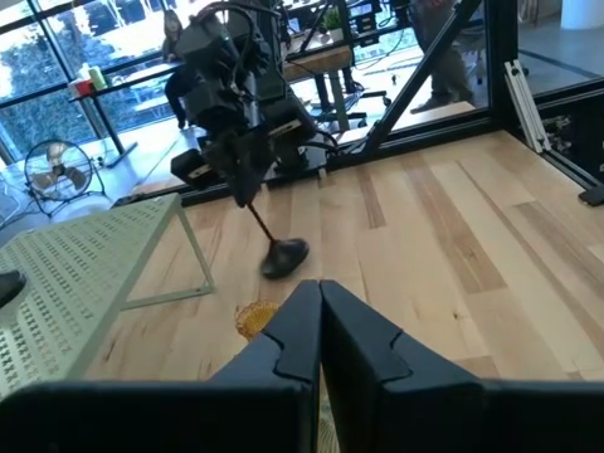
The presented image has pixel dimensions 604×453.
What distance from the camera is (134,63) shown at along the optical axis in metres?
4.097

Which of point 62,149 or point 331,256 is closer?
point 331,256

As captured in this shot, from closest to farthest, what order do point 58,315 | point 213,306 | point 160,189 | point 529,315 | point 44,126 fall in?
point 58,315 → point 529,315 → point 213,306 → point 160,189 → point 44,126

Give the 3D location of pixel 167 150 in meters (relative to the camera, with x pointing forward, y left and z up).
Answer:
(4.174, 1.395, 0.790)

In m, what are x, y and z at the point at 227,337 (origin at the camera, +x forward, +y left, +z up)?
(0.453, 0.085, -0.125)

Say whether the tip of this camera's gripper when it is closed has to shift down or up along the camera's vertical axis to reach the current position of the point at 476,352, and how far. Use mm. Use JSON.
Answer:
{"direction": "down", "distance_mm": 89}

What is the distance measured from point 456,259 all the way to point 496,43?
39.6cm

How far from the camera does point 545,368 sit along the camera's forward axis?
33.0 cm

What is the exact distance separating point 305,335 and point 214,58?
477mm

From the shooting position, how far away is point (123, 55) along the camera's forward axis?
13.265 ft

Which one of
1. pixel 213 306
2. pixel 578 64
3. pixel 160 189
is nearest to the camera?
pixel 213 306

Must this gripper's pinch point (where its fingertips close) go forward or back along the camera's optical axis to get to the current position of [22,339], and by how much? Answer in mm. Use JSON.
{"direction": "forward", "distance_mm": 187}

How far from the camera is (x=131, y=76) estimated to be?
13.560 ft

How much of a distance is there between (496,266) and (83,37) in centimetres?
470.8

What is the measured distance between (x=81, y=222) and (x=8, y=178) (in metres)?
5.190

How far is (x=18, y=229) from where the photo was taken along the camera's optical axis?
346.2cm

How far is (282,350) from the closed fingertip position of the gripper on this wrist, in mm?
43

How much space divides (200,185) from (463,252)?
0.338 meters

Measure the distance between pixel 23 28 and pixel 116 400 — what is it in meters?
5.212

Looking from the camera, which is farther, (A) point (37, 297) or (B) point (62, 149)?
(B) point (62, 149)

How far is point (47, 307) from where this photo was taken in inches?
12.81

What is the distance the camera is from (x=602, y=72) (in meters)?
2.940

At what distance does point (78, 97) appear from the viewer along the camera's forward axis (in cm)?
399.4

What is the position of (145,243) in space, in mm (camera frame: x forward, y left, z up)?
(382, 150, -16)

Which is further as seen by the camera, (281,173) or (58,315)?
(281,173)

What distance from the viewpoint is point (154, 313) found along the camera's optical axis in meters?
0.526

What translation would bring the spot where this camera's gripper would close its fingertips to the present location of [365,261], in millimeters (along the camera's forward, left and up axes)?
(399, -73, -23)
